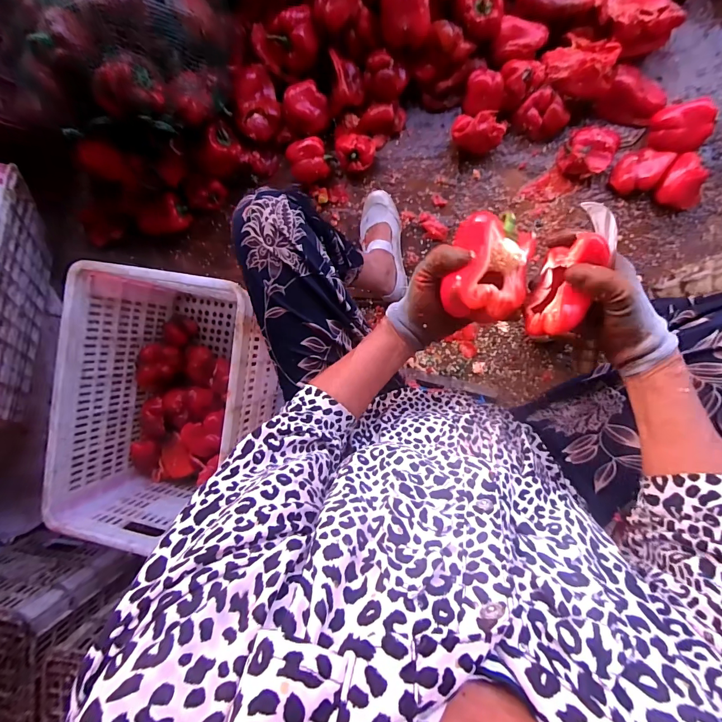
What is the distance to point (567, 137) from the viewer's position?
79.8cm

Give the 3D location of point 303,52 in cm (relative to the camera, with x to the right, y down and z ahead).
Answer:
(-11.7, -62.4, 77.0)

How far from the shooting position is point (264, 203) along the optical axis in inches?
17.51

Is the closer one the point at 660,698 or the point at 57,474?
the point at 660,698

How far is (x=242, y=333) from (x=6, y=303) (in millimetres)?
490

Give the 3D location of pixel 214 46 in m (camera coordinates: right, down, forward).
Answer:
(-0.289, -0.621, 0.750)

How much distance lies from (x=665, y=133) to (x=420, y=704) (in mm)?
1036

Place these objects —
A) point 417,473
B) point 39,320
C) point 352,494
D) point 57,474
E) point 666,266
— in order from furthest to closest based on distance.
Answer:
point 39,320, point 666,266, point 57,474, point 417,473, point 352,494

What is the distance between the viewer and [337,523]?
0.24 metres

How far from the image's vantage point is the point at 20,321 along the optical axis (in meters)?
0.80

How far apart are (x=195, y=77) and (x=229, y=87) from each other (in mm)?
71

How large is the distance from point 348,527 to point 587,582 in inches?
5.96

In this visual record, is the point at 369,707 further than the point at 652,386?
No

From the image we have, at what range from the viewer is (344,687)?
0.467 feet

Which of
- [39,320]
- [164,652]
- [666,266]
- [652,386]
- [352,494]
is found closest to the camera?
[164,652]

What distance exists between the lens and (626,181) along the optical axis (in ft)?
2.56

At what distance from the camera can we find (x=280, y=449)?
1.177ft

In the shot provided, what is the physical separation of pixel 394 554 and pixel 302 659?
0.09 metres

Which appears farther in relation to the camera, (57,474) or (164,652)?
(57,474)

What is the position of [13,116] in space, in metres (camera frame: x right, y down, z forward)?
(-0.781, -0.550, 0.855)

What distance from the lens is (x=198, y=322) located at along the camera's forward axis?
3.015 feet

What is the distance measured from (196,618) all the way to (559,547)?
0.23m

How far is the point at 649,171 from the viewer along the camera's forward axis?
2.561 feet
